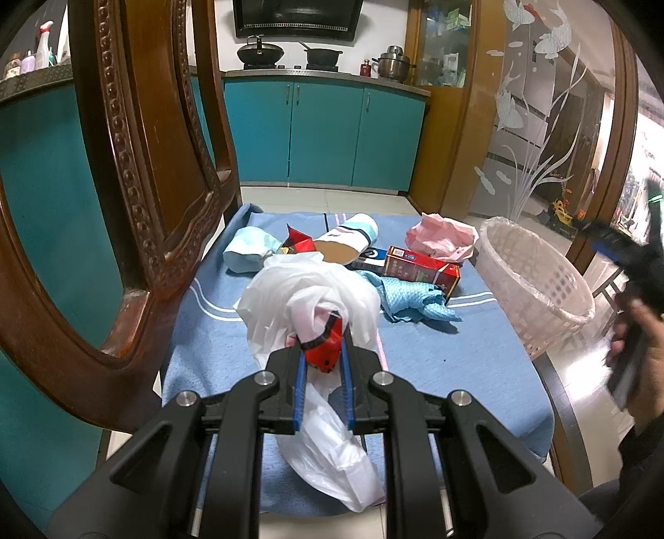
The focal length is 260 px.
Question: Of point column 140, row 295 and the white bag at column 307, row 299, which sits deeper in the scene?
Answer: Point column 140, row 295 is further away.

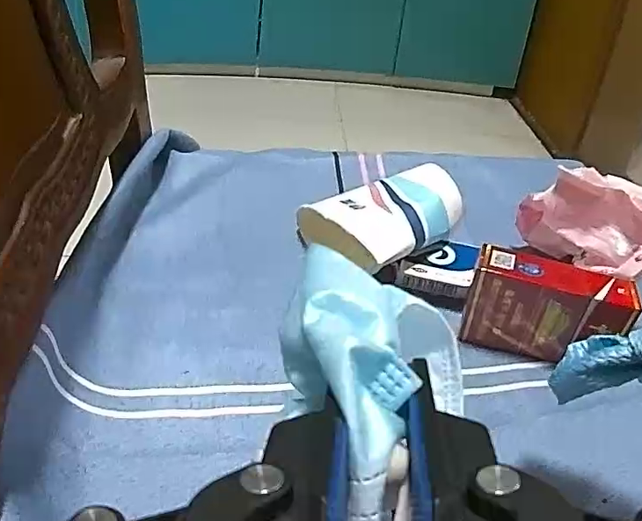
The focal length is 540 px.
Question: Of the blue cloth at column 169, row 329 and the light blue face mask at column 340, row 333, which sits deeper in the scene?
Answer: The blue cloth is further away.

